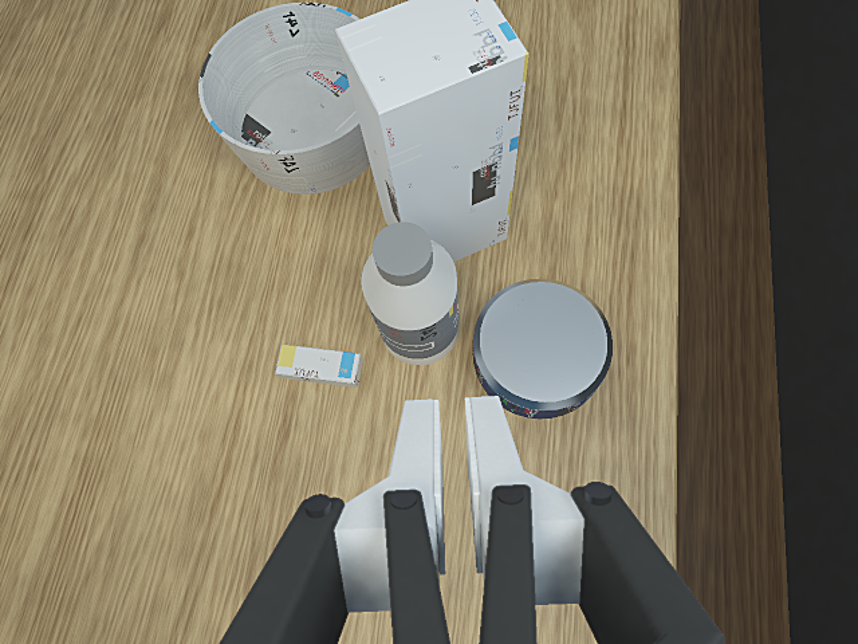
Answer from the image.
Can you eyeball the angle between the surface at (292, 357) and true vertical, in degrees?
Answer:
Roughly 90 degrees
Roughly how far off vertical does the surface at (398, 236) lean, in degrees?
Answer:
Roughly 90 degrees
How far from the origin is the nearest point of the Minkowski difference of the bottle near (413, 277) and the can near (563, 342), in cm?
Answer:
Roughly 1.2 cm
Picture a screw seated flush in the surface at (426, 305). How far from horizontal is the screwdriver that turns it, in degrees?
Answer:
Roughly 30 degrees
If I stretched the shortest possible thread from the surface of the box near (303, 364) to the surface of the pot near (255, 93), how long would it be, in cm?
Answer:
Roughly 11.9 cm
